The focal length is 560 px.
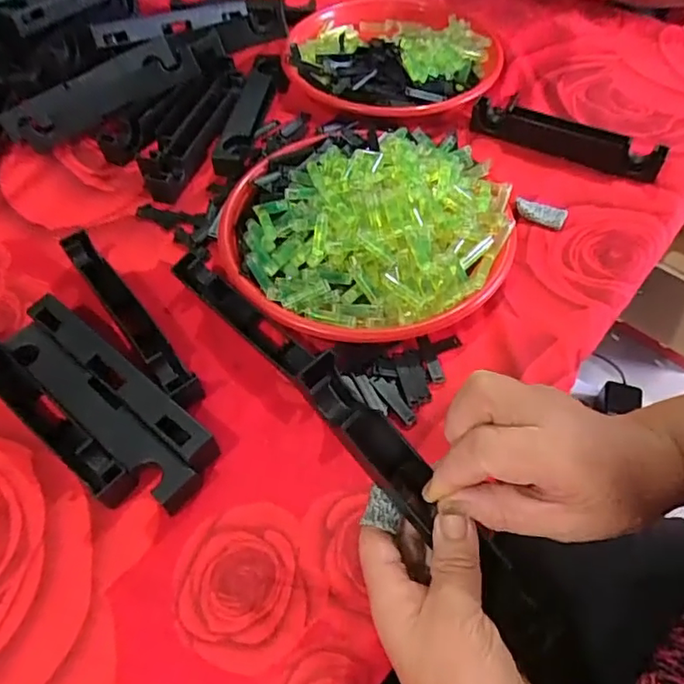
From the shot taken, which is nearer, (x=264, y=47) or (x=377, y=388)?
(x=377, y=388)

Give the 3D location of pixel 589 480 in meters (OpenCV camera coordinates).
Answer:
(0.109, 0.061, 0.246)

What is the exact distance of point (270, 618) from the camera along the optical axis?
1.114ft

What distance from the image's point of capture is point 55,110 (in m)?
0.592

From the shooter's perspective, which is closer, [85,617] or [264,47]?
[85,617]

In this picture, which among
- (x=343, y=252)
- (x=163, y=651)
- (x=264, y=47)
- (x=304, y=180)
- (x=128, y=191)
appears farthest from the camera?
(x=264, y=47)

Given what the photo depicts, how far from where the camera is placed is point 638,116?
0.635 meters

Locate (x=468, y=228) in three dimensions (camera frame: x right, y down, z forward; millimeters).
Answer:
(107, -96, 467)

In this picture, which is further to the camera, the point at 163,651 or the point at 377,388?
the point at 377,388

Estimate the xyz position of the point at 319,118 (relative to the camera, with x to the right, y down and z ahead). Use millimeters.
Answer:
(-26, -252, 625)

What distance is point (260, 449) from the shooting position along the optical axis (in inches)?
15.94

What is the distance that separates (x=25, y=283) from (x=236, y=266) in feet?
0.650

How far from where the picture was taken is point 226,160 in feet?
1.850

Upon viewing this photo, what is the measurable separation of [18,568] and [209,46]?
517 millimetres

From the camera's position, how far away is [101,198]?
553 millimetres

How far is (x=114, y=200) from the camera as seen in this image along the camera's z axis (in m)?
0.550

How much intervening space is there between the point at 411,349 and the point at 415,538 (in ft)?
0.540

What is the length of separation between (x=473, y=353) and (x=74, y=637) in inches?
13.27

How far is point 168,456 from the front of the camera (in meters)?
0.375

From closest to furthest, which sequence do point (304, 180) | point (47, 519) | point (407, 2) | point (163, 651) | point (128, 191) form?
point (163, 651) → point (47, 519) → point (304, 180) → point (128, 191) → point (407, 2)

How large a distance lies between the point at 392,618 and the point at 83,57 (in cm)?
64.1

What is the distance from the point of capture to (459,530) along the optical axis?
0.283 metres

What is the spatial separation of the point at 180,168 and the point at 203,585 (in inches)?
15.21
